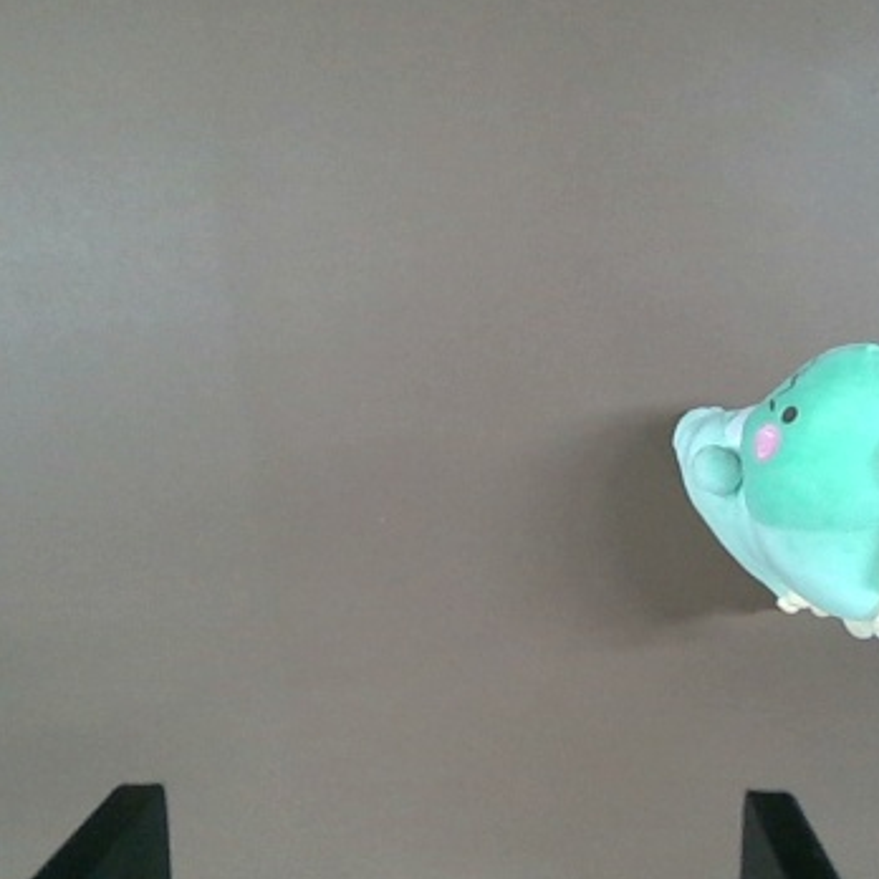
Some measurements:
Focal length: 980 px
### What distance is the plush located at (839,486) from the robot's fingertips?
29.2 cm

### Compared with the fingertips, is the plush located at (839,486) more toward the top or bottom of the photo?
top

